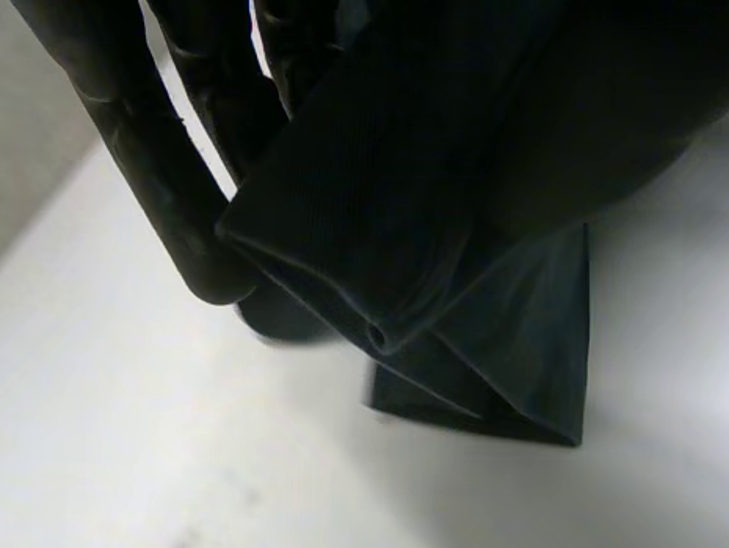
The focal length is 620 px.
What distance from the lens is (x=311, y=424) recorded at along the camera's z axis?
29.9 cm

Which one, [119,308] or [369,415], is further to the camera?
[119,308]

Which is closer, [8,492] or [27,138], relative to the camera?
[8,492]

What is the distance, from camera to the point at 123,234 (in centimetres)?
56.6

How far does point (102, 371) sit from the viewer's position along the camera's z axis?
1.470 feet

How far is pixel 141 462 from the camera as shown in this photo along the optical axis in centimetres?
36.2

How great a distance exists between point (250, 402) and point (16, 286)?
45.4 cm

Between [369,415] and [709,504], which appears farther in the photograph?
[369,415]

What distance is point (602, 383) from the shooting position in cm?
23.0

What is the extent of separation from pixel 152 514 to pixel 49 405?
18.8cm

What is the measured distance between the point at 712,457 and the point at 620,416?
0.033m

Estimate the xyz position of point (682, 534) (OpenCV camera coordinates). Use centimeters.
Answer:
(10.2, 8.3, 19.0)

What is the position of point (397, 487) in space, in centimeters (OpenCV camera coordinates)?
(1.4, 8.8, 25.1)

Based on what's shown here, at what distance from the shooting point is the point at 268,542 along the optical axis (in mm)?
275

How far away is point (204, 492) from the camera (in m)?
0.317

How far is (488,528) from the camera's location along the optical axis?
222mm

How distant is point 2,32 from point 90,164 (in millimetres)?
160

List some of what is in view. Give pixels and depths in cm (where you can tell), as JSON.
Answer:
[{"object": "dark shorts", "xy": [406, 168]}, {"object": "white table", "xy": [116, 536], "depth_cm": 34.0}]
